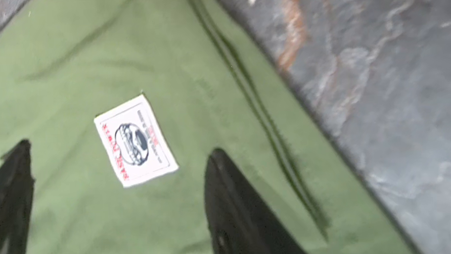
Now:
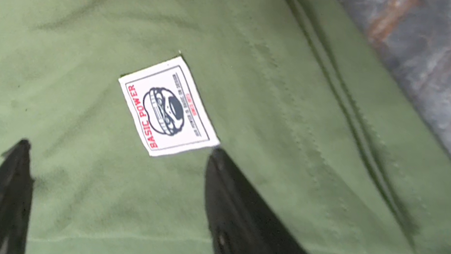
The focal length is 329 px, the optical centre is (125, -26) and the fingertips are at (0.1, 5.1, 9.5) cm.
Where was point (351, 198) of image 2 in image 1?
[278, 201]
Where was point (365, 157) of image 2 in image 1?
[284, 165]
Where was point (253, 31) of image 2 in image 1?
[193, 69]
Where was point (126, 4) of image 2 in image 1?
[96, 53]
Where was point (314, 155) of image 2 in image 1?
[249, 168]
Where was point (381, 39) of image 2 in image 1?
[286, 69]
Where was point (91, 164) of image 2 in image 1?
[75, 202]
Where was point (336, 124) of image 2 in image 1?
[260, 140]
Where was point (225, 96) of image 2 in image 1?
[179, 125]
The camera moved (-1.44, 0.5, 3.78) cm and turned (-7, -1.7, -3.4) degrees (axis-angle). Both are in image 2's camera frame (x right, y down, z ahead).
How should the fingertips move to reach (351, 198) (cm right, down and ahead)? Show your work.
Match in image 1: (278, 201)
Lens distortion: small
Corrected for the turn = (278, 201) rotated by (7, 1.7, 3.4) degrees = (266, 157)
Parallax in x = 266 - 351 = -85 px
Pixels from centre = 266 - 125 = 141 px
Depth = (focal length * move right - pixels from centre * move ahead) / parallax = (329 * (-1.44) - 141 * 3.78) / (-85) = (-473.76 - 532.98) / (-85) = -1006.74 / (-85) = 11.8 cm
Right of the camera: about 8.1 cm
Down from the camera: about 7.5 cm
From the fingertips = (right, down, depth) - fingertips = (8.1, 7.5, 11.8) - (0.1, 5.1, 9.5) = (8.0, 2.4, 2.3) cm
Between the fingers? no
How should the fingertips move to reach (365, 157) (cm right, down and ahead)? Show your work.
Match in image 1: (284, 165)
Lens distortion: small
Corrected for the turn = (284, 165) rotated by (7, 1.7, 3.4) degrees = (276, 125)
Parallax in x = 276 - 365 = -89 px
Pixels from centre = 276 - 125 = 151 px
Depth = (focal length * move right - pixels from centre * move ahead) / parallax = (329 * (-1.44) - 151 * 3.78) / (-89) = (-473.76 - 570.78) / (-89) = -1044.54 / (-89) = 11.7 cm
Right of the camera: about 8.6 cm
Down from the camera: about 6.1 cm
From the fingertips = (right, down, depth) - fingertips = (8.6, 6.1, 11.7) - (0.1, 5.1, 9.5) = (8.5, 1.0, 2.2) cm
Between the fingers? no
